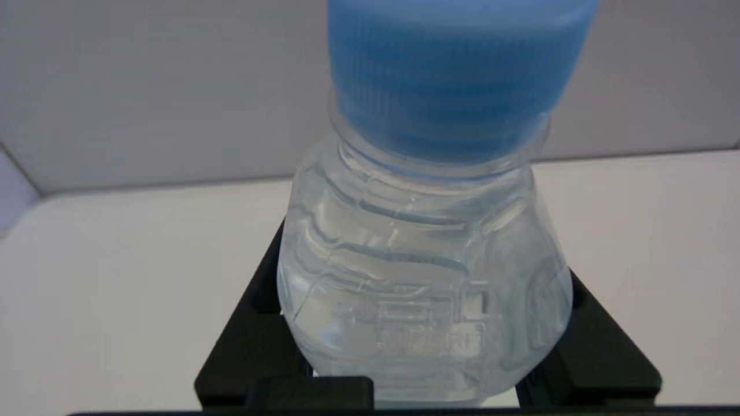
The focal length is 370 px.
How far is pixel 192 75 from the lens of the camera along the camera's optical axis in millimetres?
330

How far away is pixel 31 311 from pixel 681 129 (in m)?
0.68

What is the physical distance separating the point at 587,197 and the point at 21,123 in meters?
0.57

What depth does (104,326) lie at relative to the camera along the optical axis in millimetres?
287

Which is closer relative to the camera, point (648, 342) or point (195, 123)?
point (648, 342)

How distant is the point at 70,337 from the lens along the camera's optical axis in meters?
0.28

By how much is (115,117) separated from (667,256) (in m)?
0.53

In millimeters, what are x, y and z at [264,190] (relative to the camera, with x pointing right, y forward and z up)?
(-121, 406, 24)

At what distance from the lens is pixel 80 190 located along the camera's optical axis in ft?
1.32

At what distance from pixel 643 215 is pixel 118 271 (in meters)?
0.51

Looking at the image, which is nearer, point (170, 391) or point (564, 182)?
point (170, 391)

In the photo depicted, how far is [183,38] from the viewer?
30.8cm

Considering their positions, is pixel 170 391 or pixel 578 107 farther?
pixel 578 107

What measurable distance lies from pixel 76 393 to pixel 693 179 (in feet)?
2.02

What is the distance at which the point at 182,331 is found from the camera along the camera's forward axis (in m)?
0.28

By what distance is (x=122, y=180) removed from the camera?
1.306 feet

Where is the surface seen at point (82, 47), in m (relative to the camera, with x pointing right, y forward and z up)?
(-0.242, 0.305, 0.137)

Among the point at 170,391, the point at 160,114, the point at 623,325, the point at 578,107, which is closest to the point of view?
the point at 170,391

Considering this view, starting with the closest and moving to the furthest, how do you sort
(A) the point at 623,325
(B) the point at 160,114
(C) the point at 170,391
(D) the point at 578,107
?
(C) the point at 170,391 → (A) the point at 623,325 → (B) the point at 160,114 → (D) the point at 578,107

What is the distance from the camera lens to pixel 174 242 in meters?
0.35

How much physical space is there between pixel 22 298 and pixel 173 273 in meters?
0.12

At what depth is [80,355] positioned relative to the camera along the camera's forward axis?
0.27 m

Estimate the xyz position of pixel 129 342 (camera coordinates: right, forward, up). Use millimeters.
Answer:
(-185, 278, -97)
